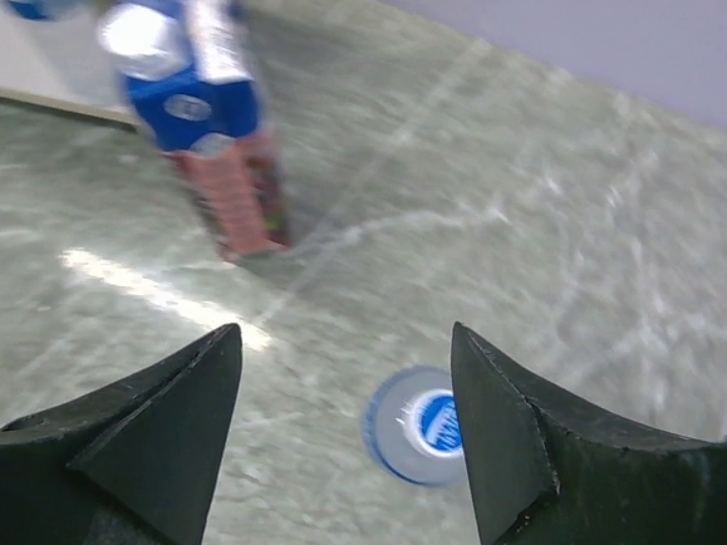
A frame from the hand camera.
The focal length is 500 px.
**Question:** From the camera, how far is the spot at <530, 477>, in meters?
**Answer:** Maybe 0.08 meters.

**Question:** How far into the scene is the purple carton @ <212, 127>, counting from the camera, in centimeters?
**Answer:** Its depth is about 27 centimeters.

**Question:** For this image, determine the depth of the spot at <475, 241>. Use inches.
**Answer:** Maybe 19 inches.

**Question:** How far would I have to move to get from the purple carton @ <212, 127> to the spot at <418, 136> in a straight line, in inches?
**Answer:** Around 11 inches.

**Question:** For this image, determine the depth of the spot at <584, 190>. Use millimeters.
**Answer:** 493 millimeters from the camera.

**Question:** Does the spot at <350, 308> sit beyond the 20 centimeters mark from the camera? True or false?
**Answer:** True.

